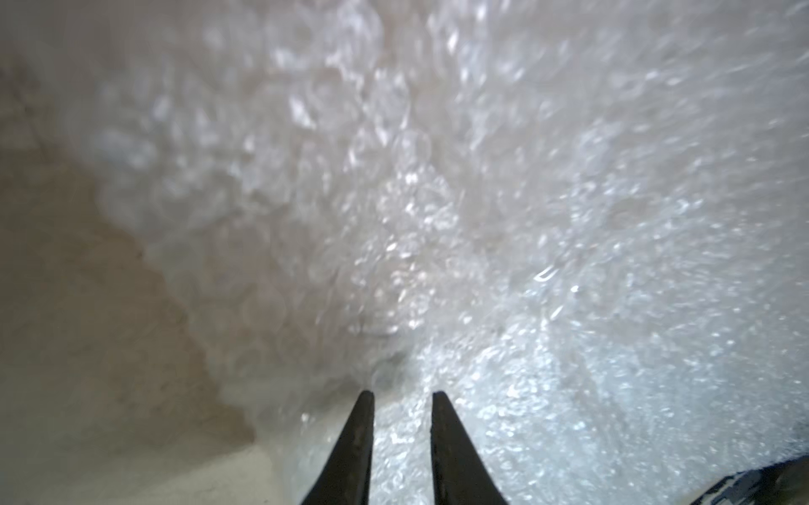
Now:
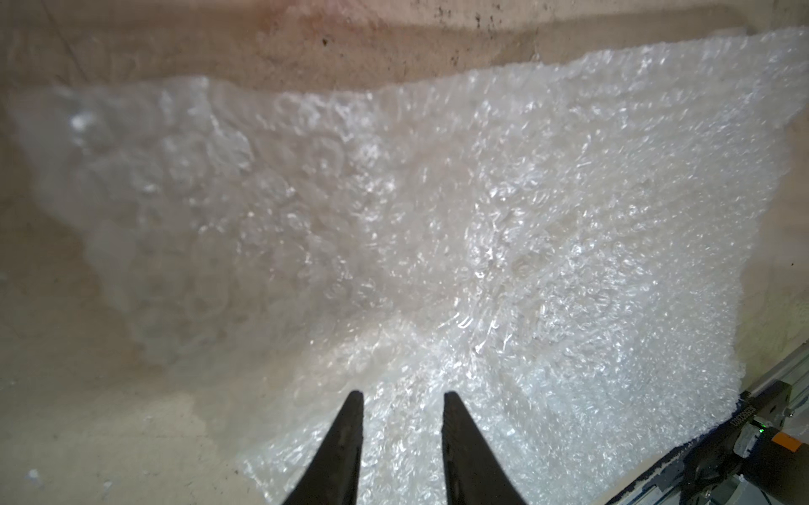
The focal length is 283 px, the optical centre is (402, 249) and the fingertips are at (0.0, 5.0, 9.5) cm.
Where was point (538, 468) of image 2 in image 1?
[602, 474]
